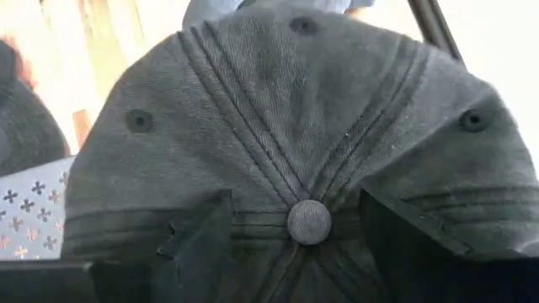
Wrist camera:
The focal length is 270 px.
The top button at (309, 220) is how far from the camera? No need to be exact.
About 4 inches
